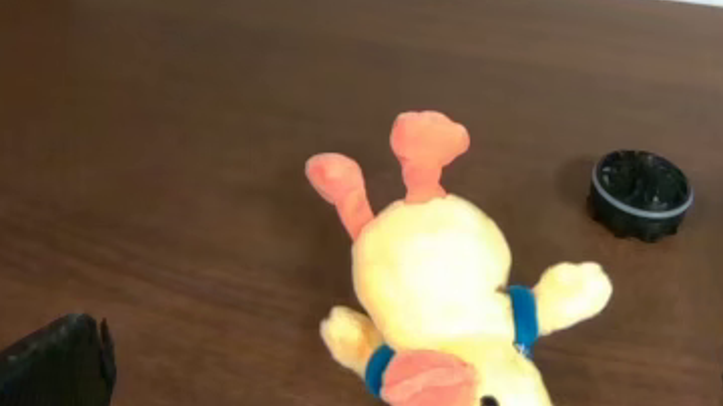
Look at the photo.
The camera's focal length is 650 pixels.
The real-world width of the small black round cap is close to 52 mm.
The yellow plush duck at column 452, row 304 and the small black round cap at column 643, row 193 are 156 mm apart.
